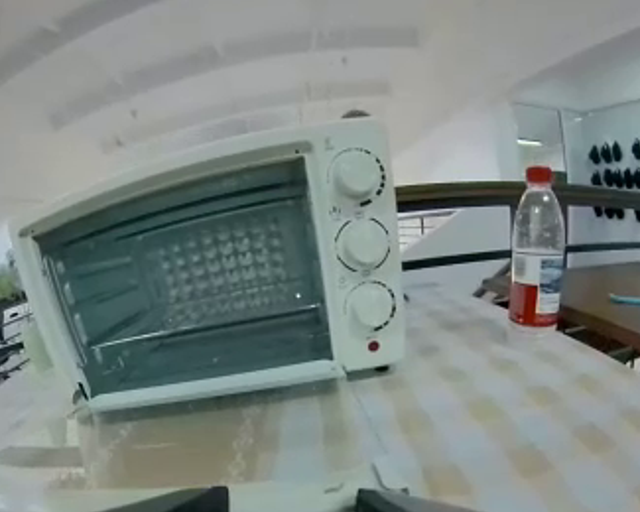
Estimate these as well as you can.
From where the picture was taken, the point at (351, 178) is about 11 in away.
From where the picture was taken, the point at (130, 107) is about 164 in away.
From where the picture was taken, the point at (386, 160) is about 11 in away.
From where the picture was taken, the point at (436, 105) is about 171 in away.
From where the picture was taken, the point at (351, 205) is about 11 in away.
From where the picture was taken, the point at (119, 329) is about 15 in away.
